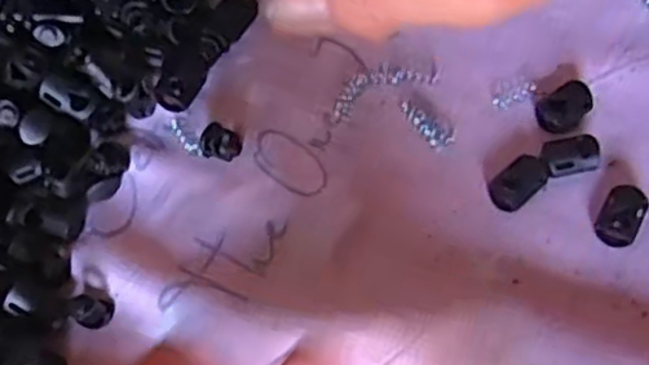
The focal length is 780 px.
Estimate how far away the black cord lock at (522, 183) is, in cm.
27.9
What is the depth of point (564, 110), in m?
0.285
